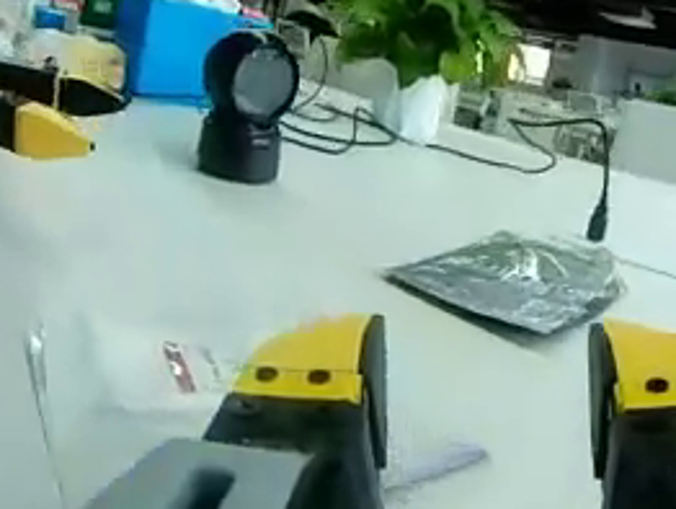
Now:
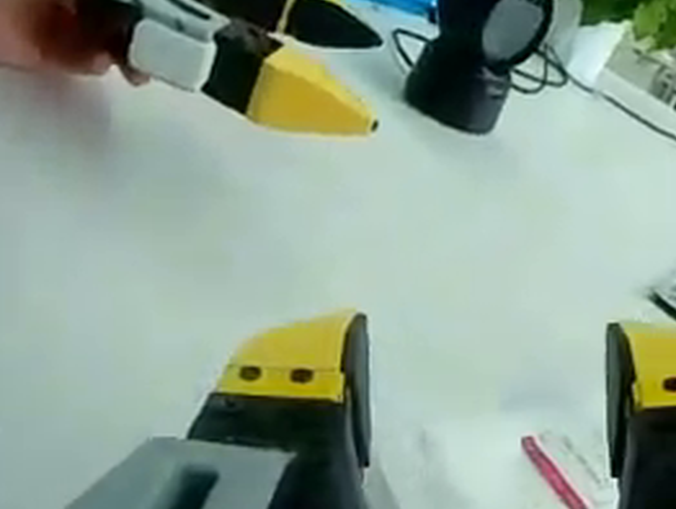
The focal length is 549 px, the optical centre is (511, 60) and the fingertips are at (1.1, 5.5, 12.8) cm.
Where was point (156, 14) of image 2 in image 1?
out of view
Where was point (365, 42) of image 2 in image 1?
[118, 108]
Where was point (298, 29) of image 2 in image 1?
[65, 105]
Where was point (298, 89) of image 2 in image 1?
[41, 126]
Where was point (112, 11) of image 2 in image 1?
out of view
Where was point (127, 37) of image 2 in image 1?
out of view
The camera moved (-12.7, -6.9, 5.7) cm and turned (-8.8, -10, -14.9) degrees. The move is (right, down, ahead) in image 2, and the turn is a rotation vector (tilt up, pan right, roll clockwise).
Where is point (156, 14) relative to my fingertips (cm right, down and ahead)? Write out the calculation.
Match in image 1: out of view, so can't triangulate
Depth by eye ≈ 16.0 cm
Right of the camera ≈ -12.3 cm
Down from the camera ≈ -1.6 cm
From the fingertips = (right, down, depth) − fingertips = (-12.3, -1.6, 16.0) − (1.1, 5.5, 12.8) = (-13.4, -7.1, 3.2) cm
Would the fingertips close on that exact spot? no
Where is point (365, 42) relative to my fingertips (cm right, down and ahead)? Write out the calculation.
Match in image 1: (118, 108)
Lens distortion: too large to triangulate
Depth by eye ≈ 27.7 cm
Right of the camera ≈ -7.6 cm
Down from the camera ≈ -0.9 cm
From the fingertips = (right, down, depth) − fingertips = (-7.6, -0.9, 27.7) − (1.1, 5.5, 12.8) = (-8.7, -6.4, 14.9) cm
Would the fingertips close on that exact spot? no
